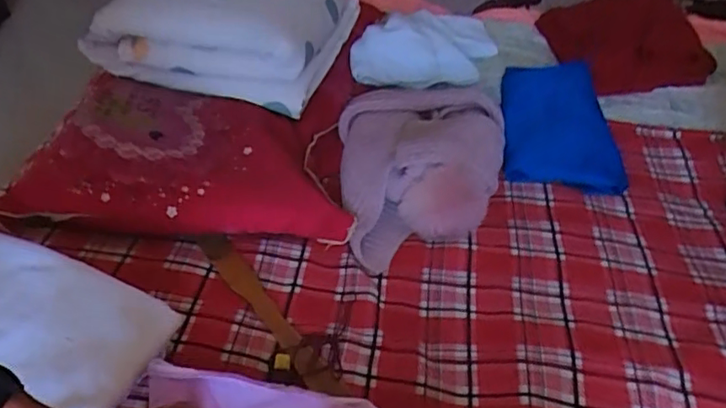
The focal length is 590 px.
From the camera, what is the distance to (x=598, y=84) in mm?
1001

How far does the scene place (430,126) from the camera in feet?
2.802

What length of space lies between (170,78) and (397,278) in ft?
1.598

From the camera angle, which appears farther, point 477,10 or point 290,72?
point 477,10

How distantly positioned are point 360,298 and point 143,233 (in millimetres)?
283

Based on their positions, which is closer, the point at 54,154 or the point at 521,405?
the point at 521,405

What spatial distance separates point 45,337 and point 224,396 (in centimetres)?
18.7

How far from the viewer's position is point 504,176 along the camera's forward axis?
0.830 m

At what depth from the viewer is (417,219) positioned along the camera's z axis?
765mm

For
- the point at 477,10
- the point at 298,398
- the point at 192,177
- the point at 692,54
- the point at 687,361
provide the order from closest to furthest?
the point at 298,398
the point at 687,361
the point at 192,177
the point at 692,54
the point at 477,10

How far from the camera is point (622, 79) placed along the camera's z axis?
99.0 cm

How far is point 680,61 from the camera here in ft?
3.289

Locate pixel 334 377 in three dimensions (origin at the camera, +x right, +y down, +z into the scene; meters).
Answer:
(-0.029, 0.179, 0.613)

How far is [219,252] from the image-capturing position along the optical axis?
2.450ft

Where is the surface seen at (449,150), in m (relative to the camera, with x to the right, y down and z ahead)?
(0.110, -0.068, 0.757)

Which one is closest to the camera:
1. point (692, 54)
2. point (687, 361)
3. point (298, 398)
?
point (298, 398)

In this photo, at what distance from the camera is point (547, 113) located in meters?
0.930

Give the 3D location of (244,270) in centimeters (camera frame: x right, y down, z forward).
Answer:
(-14.8, 8.2, 73.8)

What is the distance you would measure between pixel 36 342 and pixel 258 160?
36.1 cm

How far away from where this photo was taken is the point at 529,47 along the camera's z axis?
1158 millimetres

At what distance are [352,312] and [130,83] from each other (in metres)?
0.535

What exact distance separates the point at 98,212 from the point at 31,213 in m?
0.080

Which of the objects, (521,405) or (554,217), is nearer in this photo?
(521,405)
